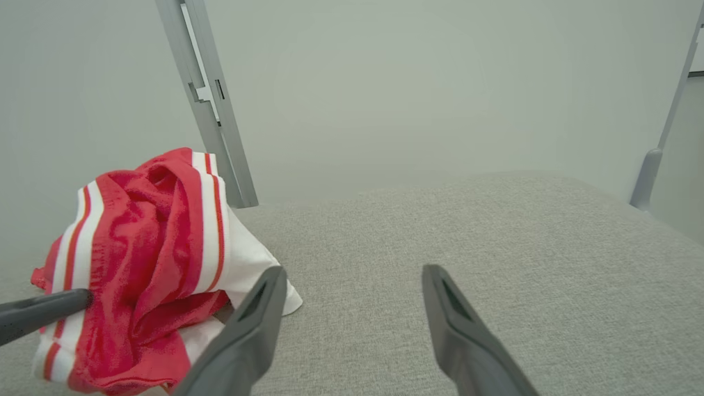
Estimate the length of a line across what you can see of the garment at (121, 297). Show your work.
Actual span ≈ 14.6 cm
Opposite edges: (53, 381), (220, 176)
Span in pixels = √((220 − 53)² + (381 − 176)²) = 264 px
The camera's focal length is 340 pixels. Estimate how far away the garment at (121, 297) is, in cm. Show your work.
Depth = focal length × actual span ÷ span in pixels = 340 × 14.6 ÷ 264 = 18.8 cm
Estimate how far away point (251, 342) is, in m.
0.082
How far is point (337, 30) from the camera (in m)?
0.621
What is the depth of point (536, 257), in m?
0.296
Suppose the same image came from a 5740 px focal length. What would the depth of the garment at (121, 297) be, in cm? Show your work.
Depth = focal length × actual span ÷ span in pixels = 5740 × 14.6 ÷ 264 = 317.4 cm
